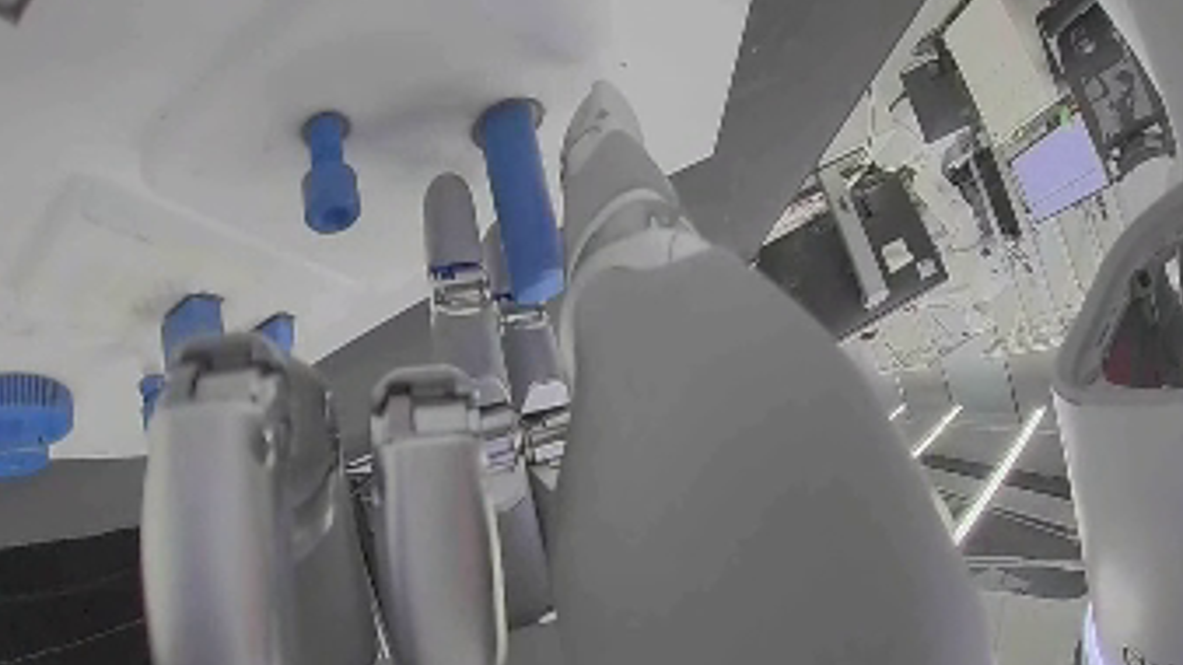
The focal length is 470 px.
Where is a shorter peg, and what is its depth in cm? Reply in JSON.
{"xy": [330, 162], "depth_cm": 9.0}
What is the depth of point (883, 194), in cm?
130.1
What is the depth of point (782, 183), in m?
0.36
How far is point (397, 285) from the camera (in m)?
0.20
